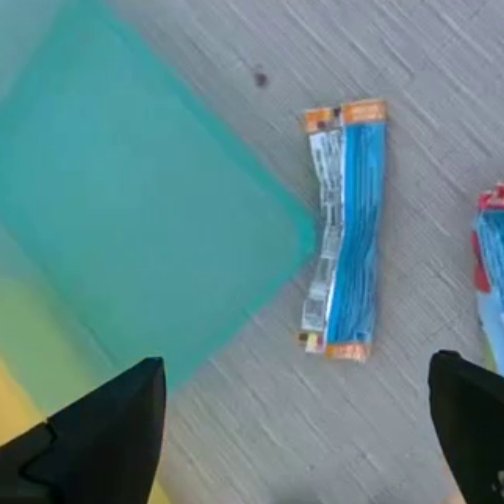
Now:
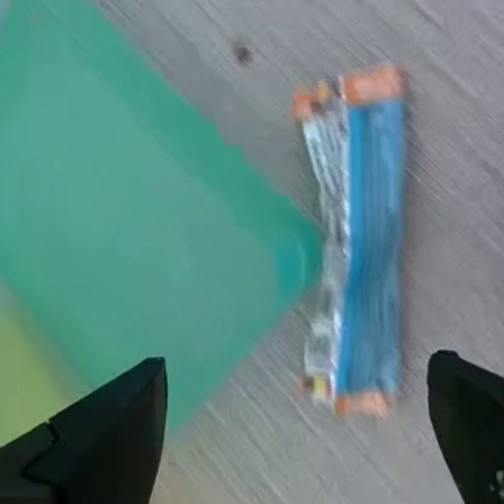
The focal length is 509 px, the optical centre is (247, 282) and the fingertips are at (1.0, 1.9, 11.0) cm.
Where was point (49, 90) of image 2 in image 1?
[86, 89]
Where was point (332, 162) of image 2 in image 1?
[331, 166]
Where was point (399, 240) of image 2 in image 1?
[378, 226]
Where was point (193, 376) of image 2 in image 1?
[200, 342]
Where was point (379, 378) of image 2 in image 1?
[359, 332]
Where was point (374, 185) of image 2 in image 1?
[362, 185]
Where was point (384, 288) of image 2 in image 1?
[365, 263]
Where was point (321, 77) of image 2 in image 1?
[323, 102]
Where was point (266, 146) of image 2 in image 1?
[278, 150]
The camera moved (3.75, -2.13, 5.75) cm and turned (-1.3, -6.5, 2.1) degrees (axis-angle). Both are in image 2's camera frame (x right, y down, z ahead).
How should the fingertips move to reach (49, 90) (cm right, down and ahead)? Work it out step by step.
Same point in image 1: (86, 89)
Lens distortion: small
Without the rotation = (86, 89) rotated by (1.3, 6.5, -2.1) degrees = (140, 86)
Shift in x = 140 − 49 = 91 px
Pixels from centre = 140 − 247 = -107 px
Depth = (focal length × move right − pixels from centre × move ahead) ÷ shift = (509 × 3.75 − (-107) × 5.75) ÷ 91 = (1908.75 − (-615.25)) ÷ 91 = 2524 ÷ 91 = 27.7 cm
Right of the camera ≈ -10.9 cm
Down from the camera ≈ -10.6 cm
Offset = (right, down, depth) − fingertips = (-10.9, -10.6, 27.7) − (1.0, 1.9, 11.0) = (-11.9, -12.5, 16.7) cm
Would the fingertips close on that exact spot? no
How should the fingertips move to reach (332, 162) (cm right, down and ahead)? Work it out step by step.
Same point in image 1: (331, 166)
Lens distortion: small
Without the rotation = (331, 166) rotated by (1.3, 6.5, -2.1) degrees = (388, 146)
Shift in x = 388 − 332 = 56 px
Pixels from centre = 388 − 247 = 141 px
Depth = (focal length × move right − pixels from centre × move ahead) ÷ shift = (509 × 3.75 − 141 × 5.75) ÷ 56 = (1908.75 − 810.75) ÷ 56 = 1098 ÷ 56 = 19.6 cm
Right of the camera = (x − centre x) × depth ÷ focal length = (332 − 247) × 19.6 ÷ 509 = 3.3 cm
Down from the camera = (y − centre y) × depth ÷ focal length = (162 − 282) × 19.6 ÷ 509 = -4.6 cm
Offset = (right, down, depth) − fingertips = (3.3, -4.6, 19.6) − (1.0, 1.9, 11.0) = (2.3, -6.5, 8.6) cm
Would the fingertips close on that exact spot? no
